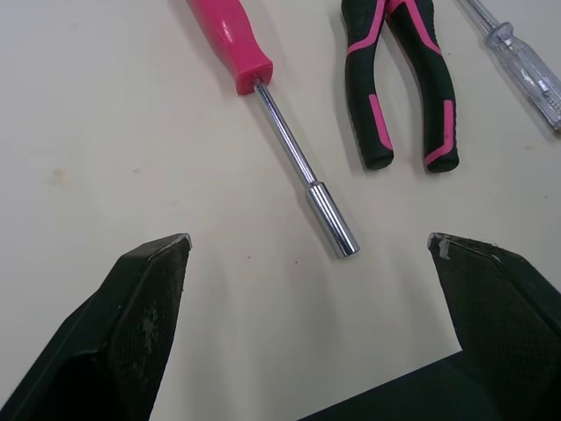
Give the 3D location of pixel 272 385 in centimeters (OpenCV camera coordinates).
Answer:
(-0.3, 6.6, 13.1)

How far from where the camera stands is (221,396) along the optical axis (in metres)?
0.127

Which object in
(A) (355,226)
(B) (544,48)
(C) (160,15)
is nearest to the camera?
(A) (355,226)

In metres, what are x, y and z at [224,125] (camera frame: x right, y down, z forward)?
(-0.026, -0.039, 0.160)

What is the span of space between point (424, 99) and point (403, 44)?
0.109 feet

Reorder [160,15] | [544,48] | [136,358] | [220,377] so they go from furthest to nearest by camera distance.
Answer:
[544,48] → [160,15] → [220,377] → [136,358]

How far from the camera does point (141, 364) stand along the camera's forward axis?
0.066 m

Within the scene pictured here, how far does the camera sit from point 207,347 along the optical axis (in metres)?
0.132

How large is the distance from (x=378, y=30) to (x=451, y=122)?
0.188 feet

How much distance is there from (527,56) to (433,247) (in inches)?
5.82

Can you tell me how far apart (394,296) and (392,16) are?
0.464 feet

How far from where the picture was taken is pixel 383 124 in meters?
0.151

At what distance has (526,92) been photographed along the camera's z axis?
0.594 feet

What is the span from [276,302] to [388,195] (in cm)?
7.0

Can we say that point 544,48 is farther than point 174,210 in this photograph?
Yes

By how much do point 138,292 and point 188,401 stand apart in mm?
81

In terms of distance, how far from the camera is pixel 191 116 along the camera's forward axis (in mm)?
159

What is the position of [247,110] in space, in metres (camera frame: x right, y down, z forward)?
(-0.015, -0.047, 0.163)

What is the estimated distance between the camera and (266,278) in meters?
0.141

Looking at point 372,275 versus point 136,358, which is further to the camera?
point 372,275

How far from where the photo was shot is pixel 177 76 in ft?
0.539

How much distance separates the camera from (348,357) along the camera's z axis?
0.448 ft
